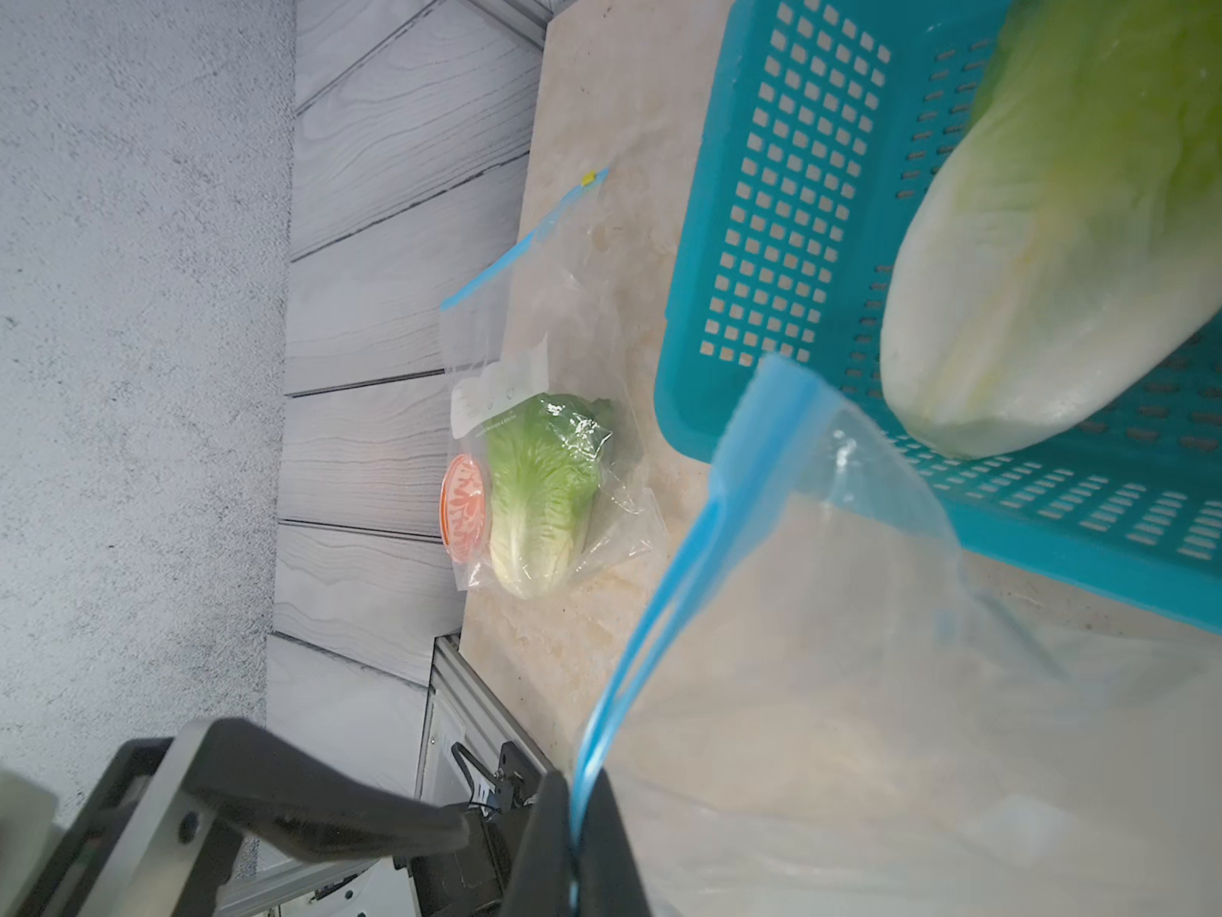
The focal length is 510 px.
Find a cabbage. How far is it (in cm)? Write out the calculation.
Position in the image: (546, 437)
Edges: (547, 395), (547, 591)
Apparent size = 591 - 395 = 196 px
Actual size ~ 15.8 cm
Distance from the camera = focal length * actual size / apparent size = 510 * 15.8 / 196 = 41.1 cm
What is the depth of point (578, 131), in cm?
49.8
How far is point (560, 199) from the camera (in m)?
0.519
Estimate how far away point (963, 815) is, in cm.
25.5
